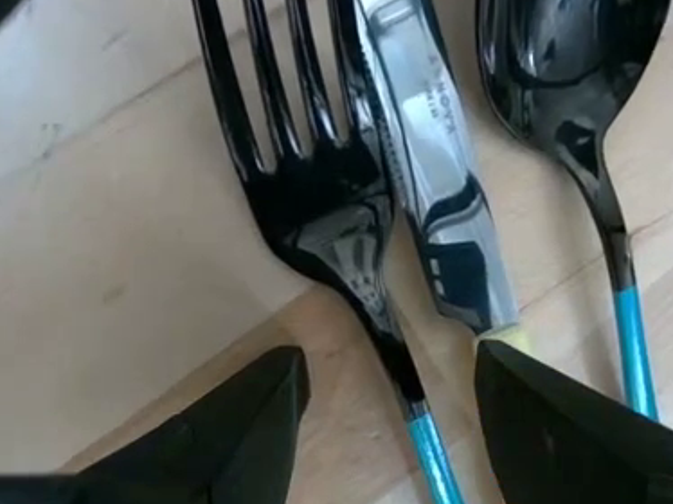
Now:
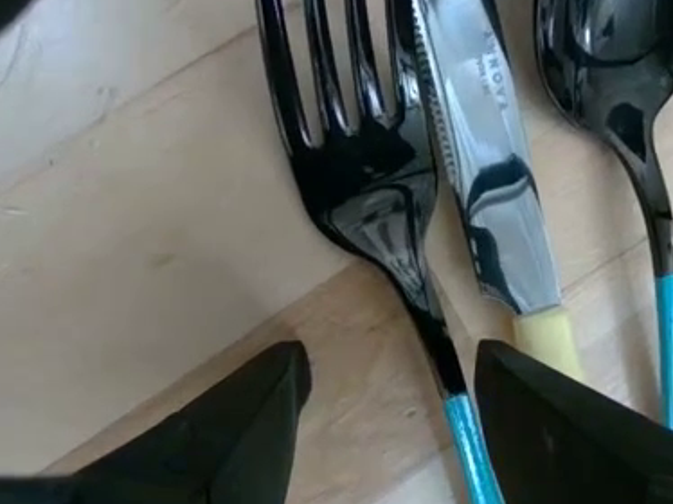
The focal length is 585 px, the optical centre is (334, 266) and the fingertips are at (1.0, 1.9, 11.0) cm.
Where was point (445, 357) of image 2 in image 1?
[407, 379]
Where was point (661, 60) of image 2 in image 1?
[605, 77]
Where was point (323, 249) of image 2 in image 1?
[280, 280]
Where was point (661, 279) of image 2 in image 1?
[619, 294]
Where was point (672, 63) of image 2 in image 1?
[614, 81]
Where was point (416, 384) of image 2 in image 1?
[379, 407]
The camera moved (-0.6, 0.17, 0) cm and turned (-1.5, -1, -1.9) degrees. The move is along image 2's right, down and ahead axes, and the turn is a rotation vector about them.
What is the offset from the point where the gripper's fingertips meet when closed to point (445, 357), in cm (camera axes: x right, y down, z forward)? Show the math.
Same point in image 1: (407, 379)
Lens distortion: small
Without the rotation = (407, 379) rotated by (1.5, 1, 1.9) degrees = (413, 366)
Disparity in x = 413 − 445 = -32 px
Pixels from centre = 413 − 334 = 79 px
Depth = (focal length × move right − pixels from centre × move ahead) ÷ disparity = (585 × (-0.6) − 79 × 0) ÷ (-32) = (-351 − 0) ÷ (-32) = -351 ÷ (-32) = 11.0 cm
Right of the camera = (x − centre x) × depth ÷ focal length = (445 − 334) × 11.0 ÷ 585 = 2.1 cm
Down from the camera = (y − centre y) × depth ÷ focal length = (357 − 266) × 11.0 ÷ 585 = 1.7 cm
From the fingertips = (right, down, depth) − fingertips = (2.1, 1.7, 11.0) − (1.0, 1.9, 11.0) = (1.1, -0.2, 0.0) cm
Would the fingertips close on that exact spot? yes
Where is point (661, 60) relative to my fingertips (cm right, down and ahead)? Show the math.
Same point in image 1: (605, 77)
Lens distortion: small
Without the rotation = (605, 77) rotated by (1.5, 1, 1.9) degrees = (626, 68)
Disparity in x = 626 − 661 = -35 px
Pixels from centre = 626 − 334 = 292 px
Depth = (focal length × move right − pixels from centre × move ahead) ÷ disparity = (585 × (-0.6) − 292 × 0) ÷ (-35) = (-351 − 0) ÷ (-35) = -351 ÷ (-35) = 10.0 cm
Right of the camera = (x − centre x) × depth ÷ focal length = (661 − 334) × 10.0 ÷ 585 = 5.6 cm
Down from the camera = (y − centre y) × depth ÷ focal length = (60 − 266) × 10.0 ÷ 585 = -3.5 cm
From the fingertips = (right, down, depth) − fingertips = (5.6, -3.5, 10.0) − (1.0, 1.9, 11.0) = (4.6, -5.4, -1.0) cm
Would the fingertips close on that exact spot? no
